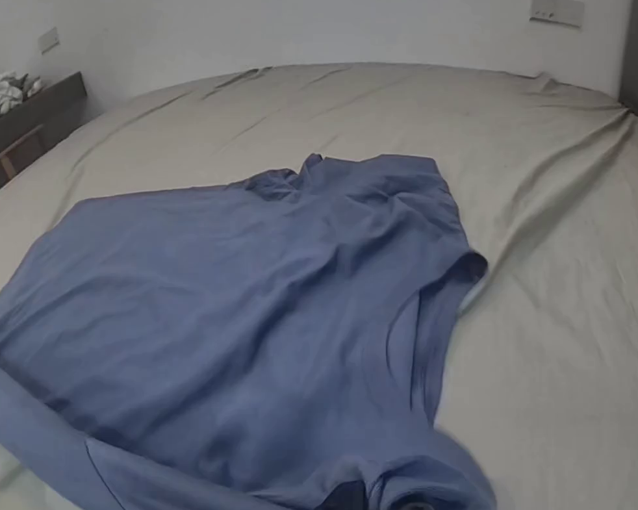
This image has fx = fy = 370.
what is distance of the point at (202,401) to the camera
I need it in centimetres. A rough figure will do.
I'd estimate 25 centimetres.
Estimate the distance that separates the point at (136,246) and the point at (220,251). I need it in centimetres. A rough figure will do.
Around 14 centimetres.
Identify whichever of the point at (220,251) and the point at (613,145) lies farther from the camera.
The point at (613,145) sits farther back.
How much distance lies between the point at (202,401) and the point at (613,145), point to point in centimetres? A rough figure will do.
Roughly 78 centimetres in a straight line.
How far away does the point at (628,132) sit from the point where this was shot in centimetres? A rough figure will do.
The depth is 62 centimetres.
